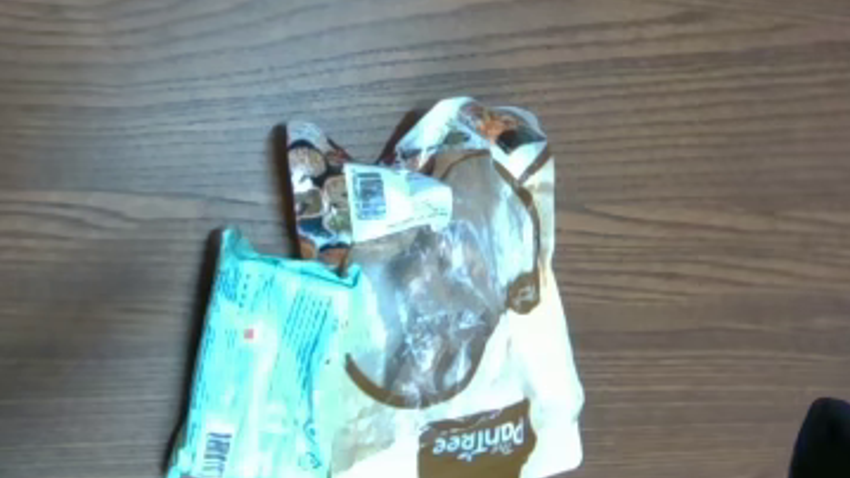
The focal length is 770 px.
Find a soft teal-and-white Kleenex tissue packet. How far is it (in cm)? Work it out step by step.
Pixel: (259, 429)
Endpoints: (196, 358), (330, 388)
Apparent size = √((330 − 196)² + (388 − 358)²) = 137 px
Actual size ≈ 6.6 cm
Distance = focal length × actual size / apparent size = 770 × 6.6 / 137 = 37.1 cm
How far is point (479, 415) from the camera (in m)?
0.39
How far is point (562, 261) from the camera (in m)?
0.43
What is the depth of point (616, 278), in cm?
44.4
